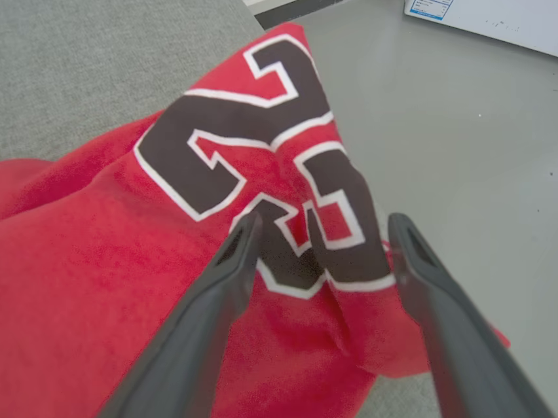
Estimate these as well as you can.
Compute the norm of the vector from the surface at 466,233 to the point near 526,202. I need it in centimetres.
11.6

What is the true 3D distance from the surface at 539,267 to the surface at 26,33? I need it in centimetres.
56.7

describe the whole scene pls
Two dark gripper fingers are at a bunched-up red cloth with black, white-edged lettering or numbers on it. The cloth lies over a grey textured surface, with a smooth grey surface to the right. Part of a white object with a blue and white label shows at the top right.

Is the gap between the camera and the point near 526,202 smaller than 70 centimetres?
yes

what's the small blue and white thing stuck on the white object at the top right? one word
Label

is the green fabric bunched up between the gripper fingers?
The fabric there is red, not green.

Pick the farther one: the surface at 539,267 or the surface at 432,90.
surface at 432,90

